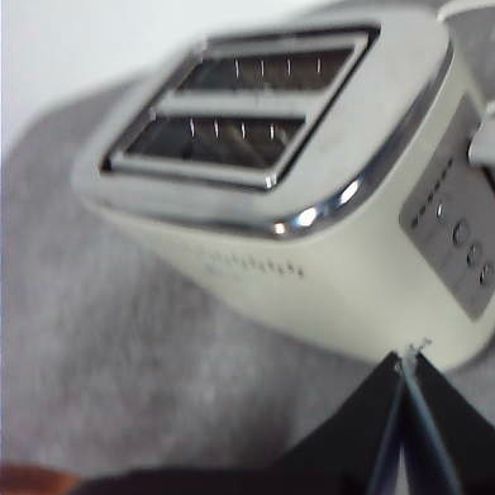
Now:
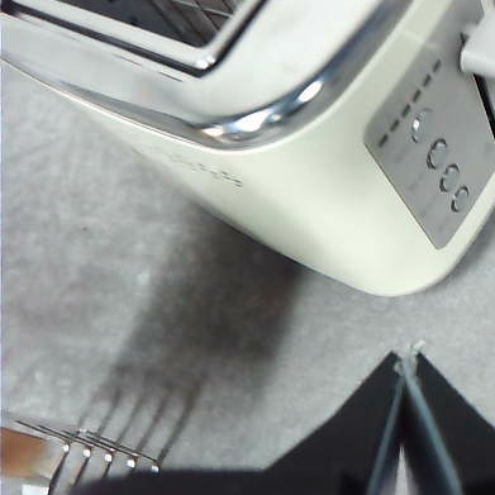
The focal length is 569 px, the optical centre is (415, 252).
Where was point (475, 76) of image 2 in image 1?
[483, 169]
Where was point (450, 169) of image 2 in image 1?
[473, 247]
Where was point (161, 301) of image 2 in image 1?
[227, 416]
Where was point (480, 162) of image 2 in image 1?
out of view
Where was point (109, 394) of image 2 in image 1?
out of view
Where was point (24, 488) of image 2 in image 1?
out of view
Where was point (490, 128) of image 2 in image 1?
out of view
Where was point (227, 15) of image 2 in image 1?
[281, 151]
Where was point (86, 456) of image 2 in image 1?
out of view
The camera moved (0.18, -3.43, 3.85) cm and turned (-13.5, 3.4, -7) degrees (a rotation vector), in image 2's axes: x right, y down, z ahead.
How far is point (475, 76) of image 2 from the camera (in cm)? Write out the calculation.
Match in image 1: (483, 169)
Lens distortion: small
Corrected for the turn = (483, 169) rotated by (13.5, -3.4, 7) degrees = (471, 33)
Parallax in y = 33 − 76 = -43 px
Pixels from centre = 33 − 252 = -219 px
Depth = (focal length × move down − pixels from centre × move ahead) / parallax = (569 × (-3.43) − (-219) × 3.85) / (-43) = (-1951.67 − (-843.15)) / (-43) = -1108.52 / (-43) = 25.8 cm
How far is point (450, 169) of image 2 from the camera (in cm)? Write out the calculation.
Match in image 1: (473, 247)
Lens distortion: small
Corrected for the turn = (473, 247) rotated by (13.5, -3.4, 7) degrees = (449, 116)
Parallax in y = 116 − 169 = -53 px
Pixels from centre = 116 − 252 = -136 px
Depth = (focal length × move down − pixels from centre × move ahead) / parallax = (569 × (-3.43) − (-136) × 3.85) / (-53) = (-1951.67 − (-523.6)) / (-53) = -1428.07 / (-53) = 26.9 cm
